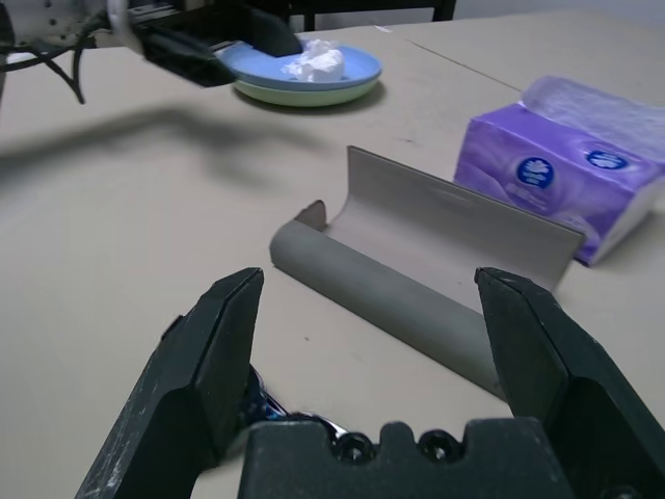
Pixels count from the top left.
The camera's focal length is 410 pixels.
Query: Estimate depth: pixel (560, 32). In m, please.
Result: 0.846
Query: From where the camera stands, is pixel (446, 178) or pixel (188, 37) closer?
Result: pixel (188, 37)
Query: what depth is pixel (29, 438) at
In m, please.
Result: 0.172
